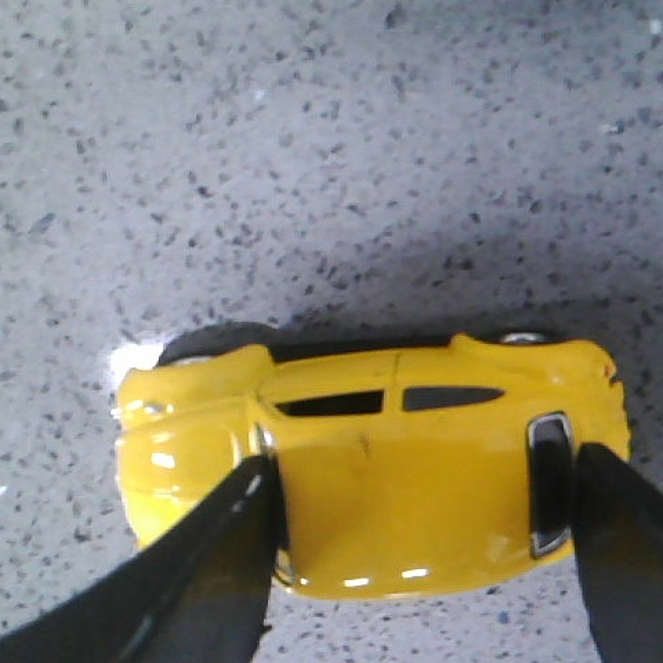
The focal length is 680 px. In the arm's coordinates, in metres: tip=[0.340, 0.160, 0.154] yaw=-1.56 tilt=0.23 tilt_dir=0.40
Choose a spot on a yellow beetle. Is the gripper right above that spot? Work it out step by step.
Yellow beetle: pixel (423, 459)
Spot straight below the gripper: (438, 502)
Gap right in the picture ≈ -0.002 m
Gap up in the picture ≈ 0.008 m
Picture right, in the arm's axes = (cos(yaw), sin(yaw)) = (cos(-1.56), sin(-1.56)) = (0.011, -1.000)
Picture up, in the arm's axes = (-sin(yaw), cos(yaw)) = (1.000, 0.011)
Move = gap right × picture right + gap up × picture up = -0.002 × (0.011, -1.000) + 0.008 × (1.000, 0.011) = (0.008, 0.002) m
Target = tip + move = (0.340, 0.160) + (0.008, 0.002) = (0.348, 0.162) m
Length of the move = √(0.008² + 0.002²) = 0.008 m
Lined up (within 0.02 m)? 0.008 < 0.02, so yes
